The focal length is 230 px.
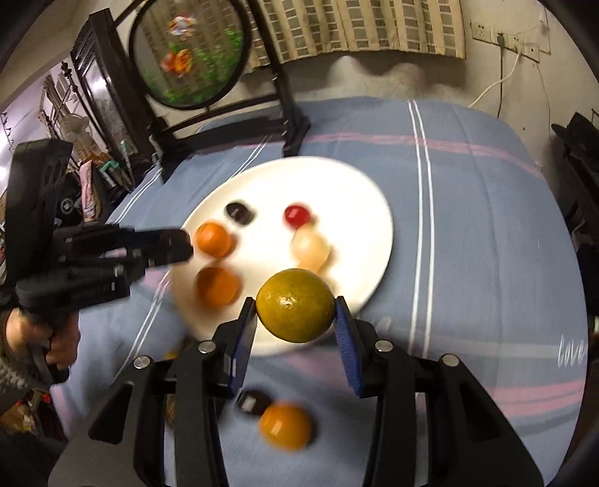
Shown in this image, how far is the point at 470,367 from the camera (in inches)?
4.86

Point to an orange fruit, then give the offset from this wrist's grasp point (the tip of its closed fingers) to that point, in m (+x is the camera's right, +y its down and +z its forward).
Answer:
(285,425), offset (-0.009, 0.091, -0.004)

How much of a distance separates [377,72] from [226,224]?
0.901 m

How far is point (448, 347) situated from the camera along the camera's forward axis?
0.142 m

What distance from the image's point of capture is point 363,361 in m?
0.070

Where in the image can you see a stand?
[187,56]

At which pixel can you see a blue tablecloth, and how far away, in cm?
[468,225], 19.5 cm

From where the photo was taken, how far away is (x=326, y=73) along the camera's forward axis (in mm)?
791

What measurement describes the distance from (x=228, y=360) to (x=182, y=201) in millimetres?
389

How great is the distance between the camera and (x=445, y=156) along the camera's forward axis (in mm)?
260

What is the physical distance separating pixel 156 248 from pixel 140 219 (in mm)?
344

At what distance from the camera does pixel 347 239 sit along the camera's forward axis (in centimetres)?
23.6

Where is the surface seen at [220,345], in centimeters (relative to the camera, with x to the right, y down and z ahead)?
(-2.9, 3.8, 7.7)

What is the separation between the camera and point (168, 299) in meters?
0.261

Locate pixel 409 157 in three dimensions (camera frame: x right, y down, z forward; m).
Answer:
(0.158, -0.122, 0.279)

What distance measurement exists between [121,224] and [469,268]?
626 millimetres

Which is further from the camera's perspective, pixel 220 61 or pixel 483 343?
pixel 220 61

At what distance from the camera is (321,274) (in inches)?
8.70

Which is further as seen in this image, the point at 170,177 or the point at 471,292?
the point at 170,177

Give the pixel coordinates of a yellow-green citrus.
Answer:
(295, 305)

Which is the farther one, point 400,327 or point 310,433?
point 400,327
